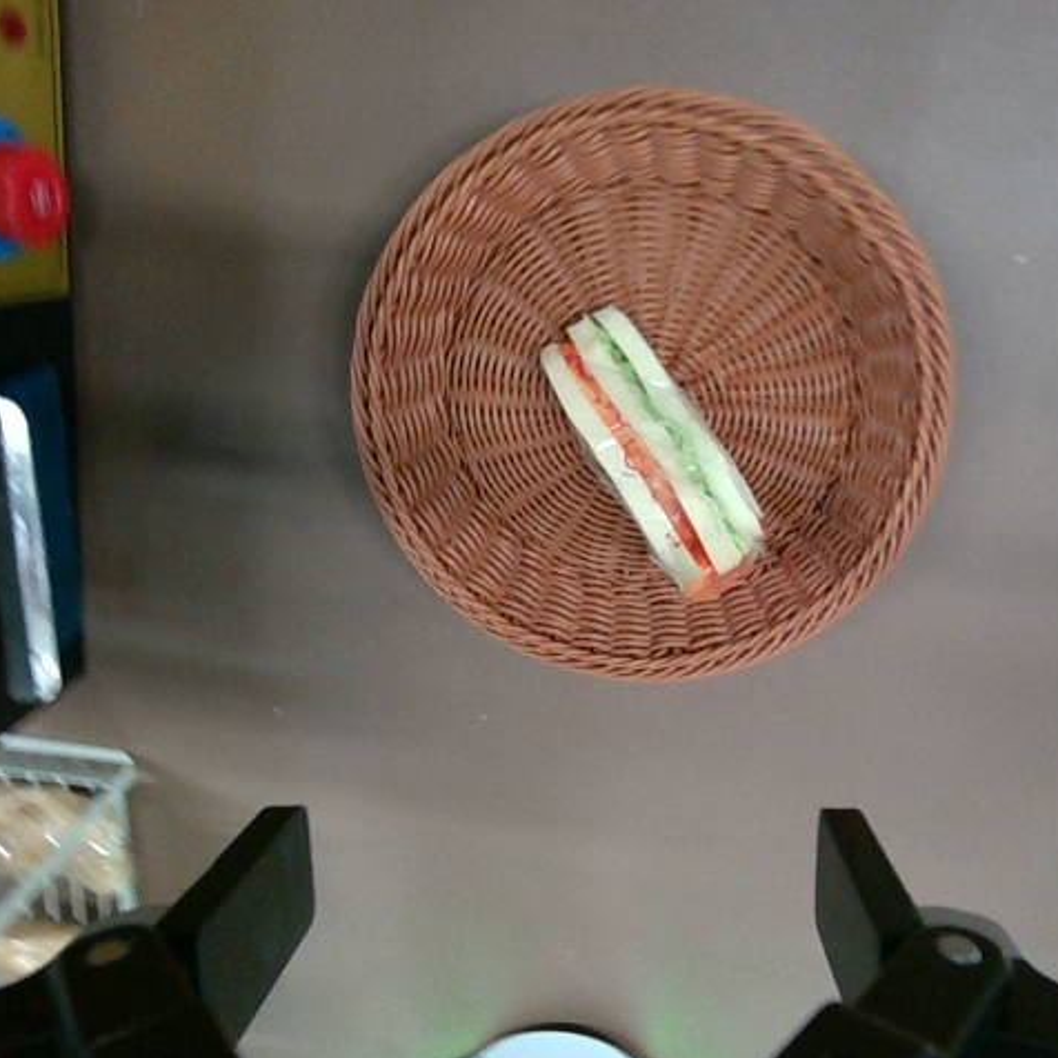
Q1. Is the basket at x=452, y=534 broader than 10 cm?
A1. Yes.

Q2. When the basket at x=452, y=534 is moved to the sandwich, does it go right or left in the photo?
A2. right

